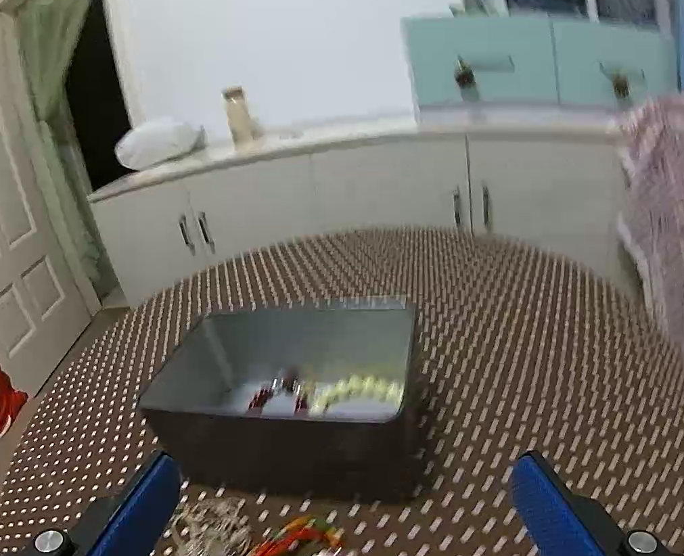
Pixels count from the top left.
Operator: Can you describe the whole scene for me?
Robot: A dark open box with beaded strings inside sits on a round table with a brown and white pattern, and more colourful strings lie in front of it. Behind the table are pale cabinets with a jar and a white bundle on top, plus light teal drawers to the right. A white door and a green curtain are on the left.
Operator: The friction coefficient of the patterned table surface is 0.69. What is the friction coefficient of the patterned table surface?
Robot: It is 0.69.
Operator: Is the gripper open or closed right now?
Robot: The gripper is open, with its two blue-padded fingers spread wide apart.
Operator: What is the depth value of the round brown patterned table at pixel <515, 372>? Answer in mm.
Robot: 263 mm.
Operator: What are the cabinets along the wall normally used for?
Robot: They are normally used for storing household things out of sight.
